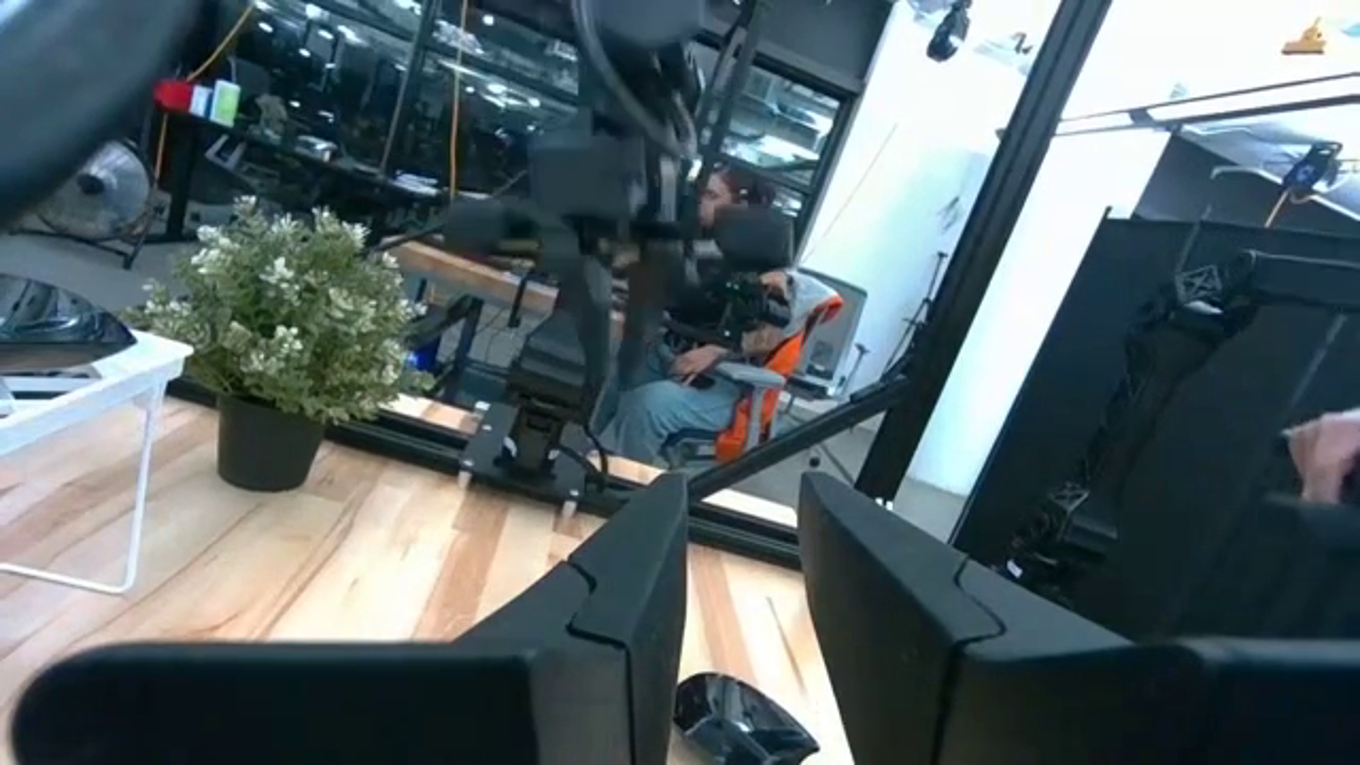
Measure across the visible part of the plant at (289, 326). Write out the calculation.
True size ~ 14.5 cm
Opposite edges: (227, 394), (362, 248)
Size in pixels = sqrt((362 - 227)**2 + (394 - 248)**2) = 199 px
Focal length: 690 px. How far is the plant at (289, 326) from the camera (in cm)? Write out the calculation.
Distance = focal length * true size / size in pixels = 690 * 14.5 / 199 = 50.3 cm
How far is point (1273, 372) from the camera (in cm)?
172.1
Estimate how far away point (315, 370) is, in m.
0.496
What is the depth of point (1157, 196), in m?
3.116
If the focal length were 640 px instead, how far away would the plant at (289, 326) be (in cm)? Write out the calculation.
Distance = focal length * true size / size in pixels = 640 * 14.5 / 199 = 46.6 cm
